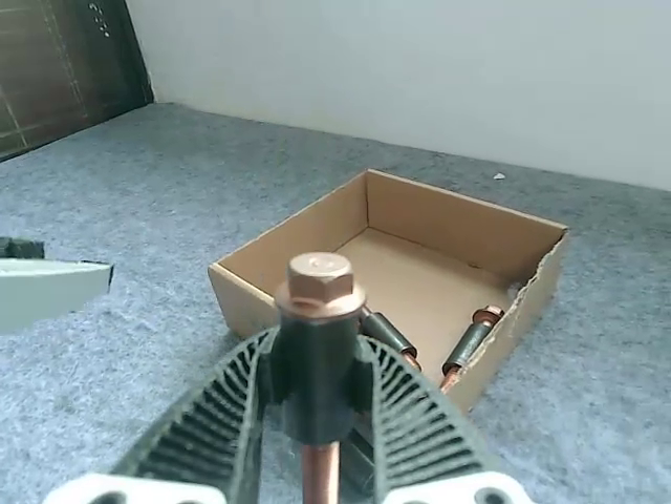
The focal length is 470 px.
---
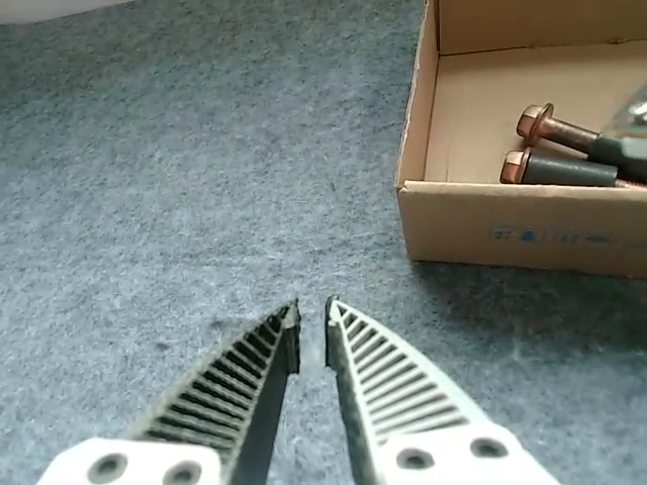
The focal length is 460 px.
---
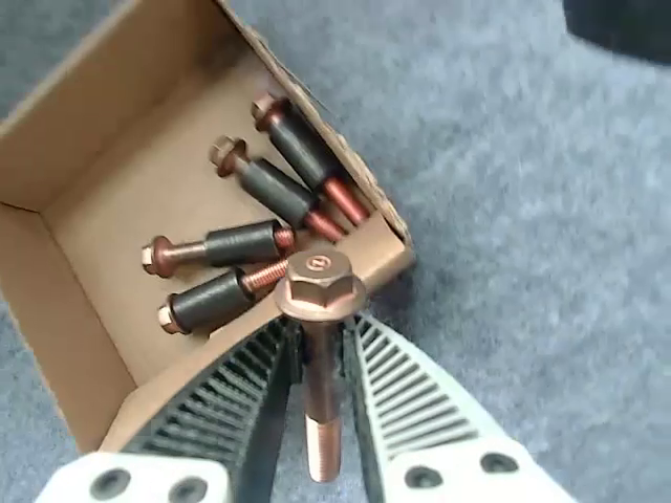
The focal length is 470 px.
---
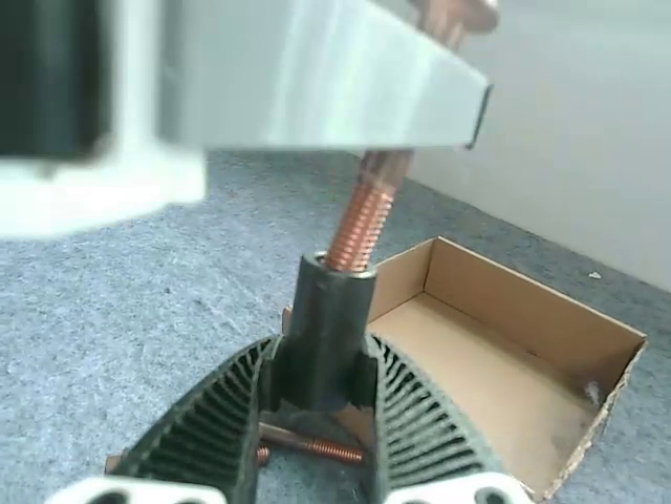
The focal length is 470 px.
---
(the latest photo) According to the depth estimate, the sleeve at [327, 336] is 4 inches from the camera.
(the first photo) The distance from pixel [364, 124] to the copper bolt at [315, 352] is 18 inches.
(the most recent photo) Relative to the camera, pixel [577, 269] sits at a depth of 17 inches.
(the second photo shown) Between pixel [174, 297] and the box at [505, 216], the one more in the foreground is the box at [505, 216].
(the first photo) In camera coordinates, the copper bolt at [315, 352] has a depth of 4 inches.
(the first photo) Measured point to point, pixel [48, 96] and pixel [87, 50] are 3 inches apart.
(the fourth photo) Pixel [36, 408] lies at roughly 10 inches from the camera.
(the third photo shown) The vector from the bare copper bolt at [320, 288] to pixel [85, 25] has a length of 10 inches.
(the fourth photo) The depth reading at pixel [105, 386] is 11 inches.
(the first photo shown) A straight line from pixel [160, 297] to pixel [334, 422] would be 10 inches long.
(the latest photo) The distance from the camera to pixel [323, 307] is 4 inches.
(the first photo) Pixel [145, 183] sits 20 inches from the camera.
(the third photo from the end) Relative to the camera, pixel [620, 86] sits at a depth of 9 inches.
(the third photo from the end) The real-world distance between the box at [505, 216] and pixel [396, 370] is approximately 3 inches.
